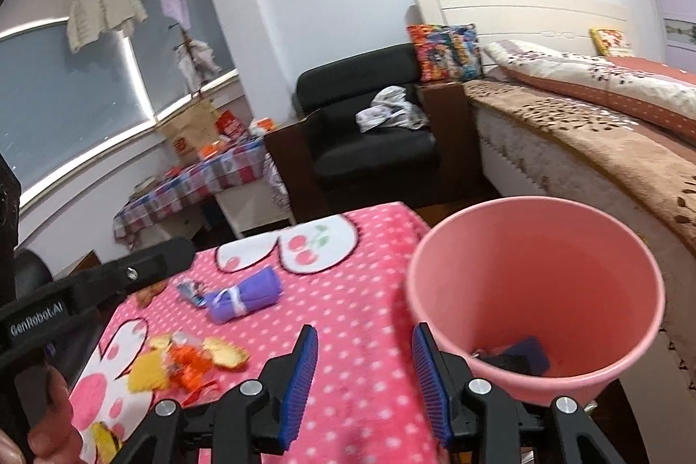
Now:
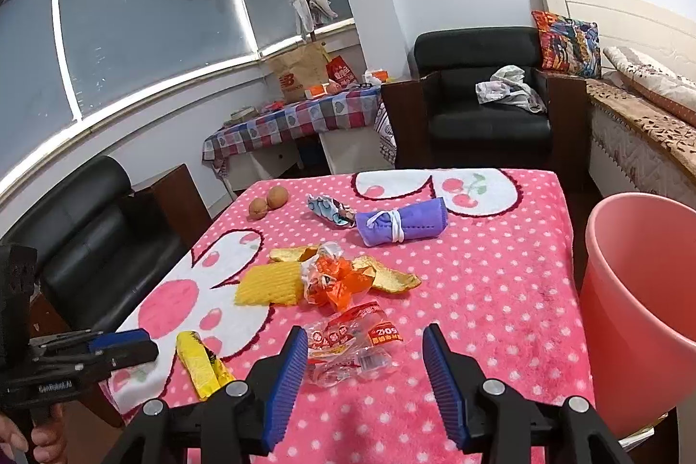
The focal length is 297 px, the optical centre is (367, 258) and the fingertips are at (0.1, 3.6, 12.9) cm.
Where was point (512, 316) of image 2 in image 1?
[331, 376]
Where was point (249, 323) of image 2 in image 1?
[140, 407]
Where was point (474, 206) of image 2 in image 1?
[314, 261]
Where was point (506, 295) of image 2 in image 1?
[329, 354]
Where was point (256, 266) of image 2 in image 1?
[141, 355]
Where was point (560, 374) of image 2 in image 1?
[371, 433]
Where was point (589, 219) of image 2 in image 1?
[415, 253]
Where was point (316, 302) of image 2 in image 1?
[179, 384]
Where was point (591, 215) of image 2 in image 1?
[418, 248]
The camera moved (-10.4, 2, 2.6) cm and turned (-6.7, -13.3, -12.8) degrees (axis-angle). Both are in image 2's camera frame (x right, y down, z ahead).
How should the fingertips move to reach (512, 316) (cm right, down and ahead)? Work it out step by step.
In image 1: (331, 376)
Lens distortion: too large to triangulate
Depth: about 20.6 cm
Right of the camera: about 11.1 cm
Down from the camera: about 4.5 cm
Offset = (right, down, depth) - fingertips = (11.1, 4.5, 20.6) - (0.1, 3.6, 12.9) = (11.0, 0.9, 7.7) cm
Would the fingertips close on that exact spot? no
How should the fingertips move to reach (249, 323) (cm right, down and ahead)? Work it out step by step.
In image 1: (140, 407)
Lens distortion: too large to triangulate
Depth: about 27.0 cm
Right of the camera: about -11.5 cm
Down from the camera: about 6.4 cm
Offset = (right, down, depth) - fingertips = (-11.5, 6.4, 27.0) - (0.1, 3.6, 12.9) = (-11.6, 2.8, 14.1) cm
Would the fingertips close on that exact spot? no
